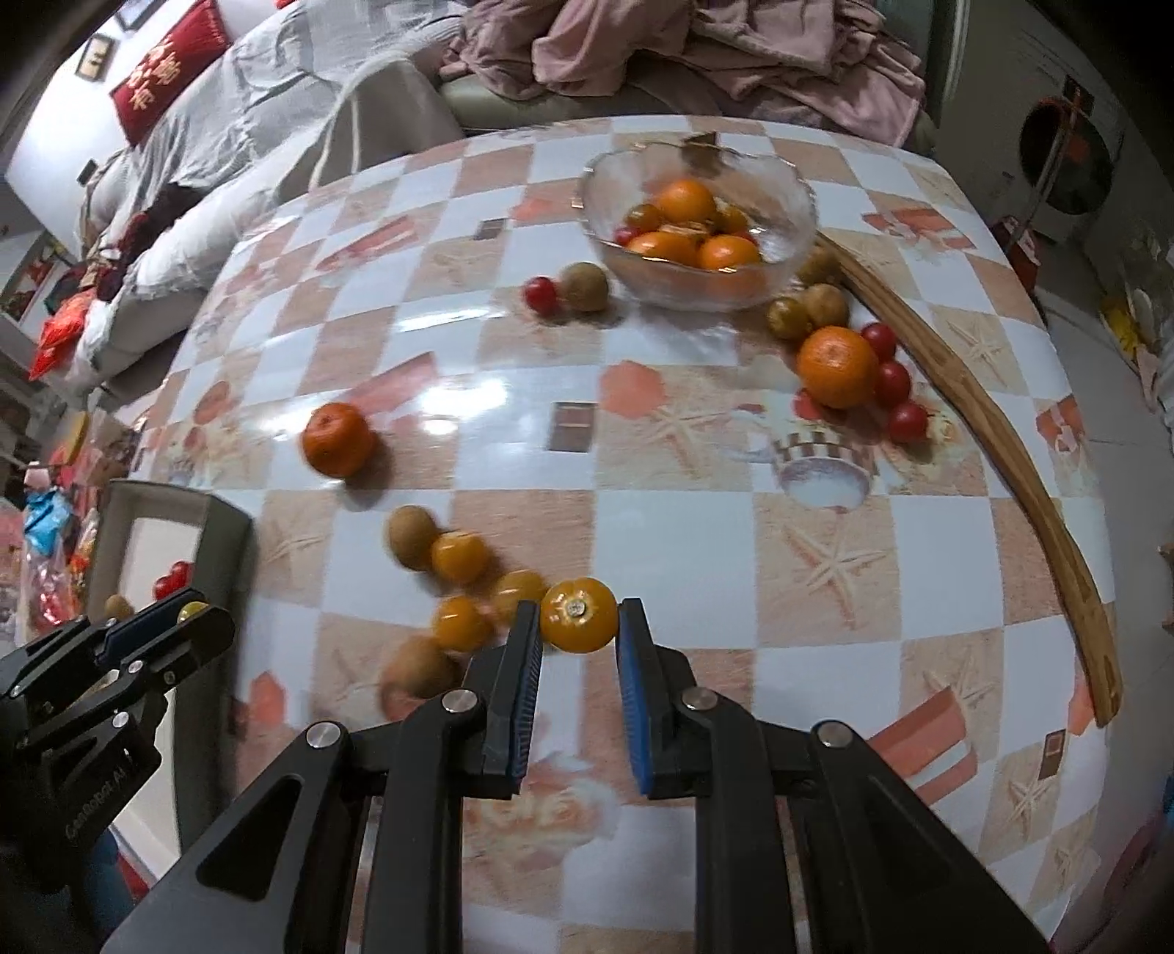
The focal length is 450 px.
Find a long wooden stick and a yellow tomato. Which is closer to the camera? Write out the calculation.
Long wooden stick: pixel (931, 352), depth ≈ 16.9 cm
Yellow tomato: pixel (580, 614), depth ≈ 10.4 cm
Compare the depths: 10.4 < 16.9
Closer: yellow tomato
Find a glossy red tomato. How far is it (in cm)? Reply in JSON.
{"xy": [907, 422], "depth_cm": 15.8}
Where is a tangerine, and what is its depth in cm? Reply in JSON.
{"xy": [837, 365], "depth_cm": 15.9}
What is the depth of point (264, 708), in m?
0.18
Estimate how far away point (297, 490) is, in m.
0.22
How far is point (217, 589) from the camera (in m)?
0.19
